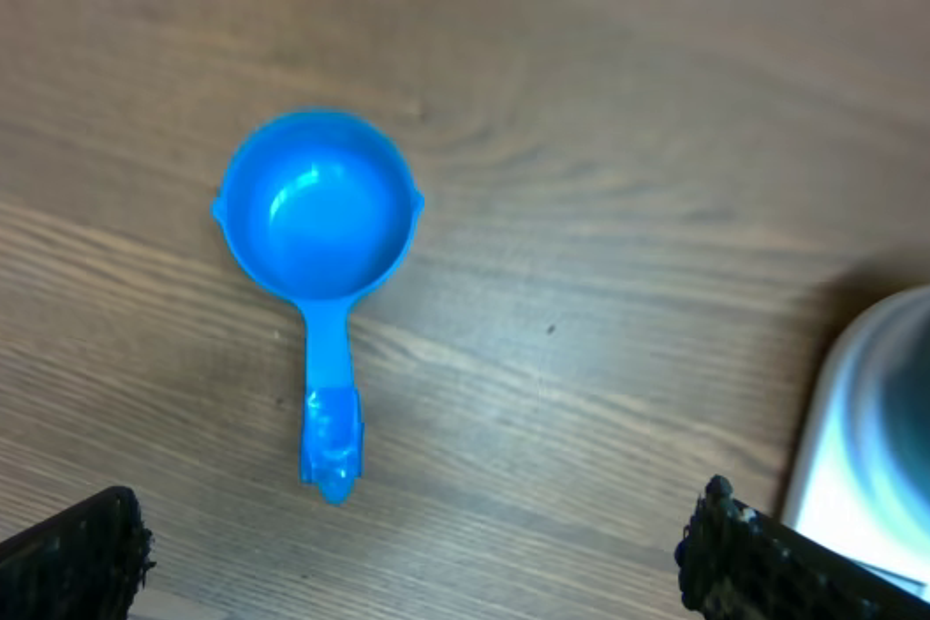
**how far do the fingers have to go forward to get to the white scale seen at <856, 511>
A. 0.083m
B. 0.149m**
B

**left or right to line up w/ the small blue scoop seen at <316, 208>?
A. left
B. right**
A

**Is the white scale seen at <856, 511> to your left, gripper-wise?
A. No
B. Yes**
A

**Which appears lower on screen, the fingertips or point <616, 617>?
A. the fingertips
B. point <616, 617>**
B

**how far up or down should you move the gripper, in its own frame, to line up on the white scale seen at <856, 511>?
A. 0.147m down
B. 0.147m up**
A

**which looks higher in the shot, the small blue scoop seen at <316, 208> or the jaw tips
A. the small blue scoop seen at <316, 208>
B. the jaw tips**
A

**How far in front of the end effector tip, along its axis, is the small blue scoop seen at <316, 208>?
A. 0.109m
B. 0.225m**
B

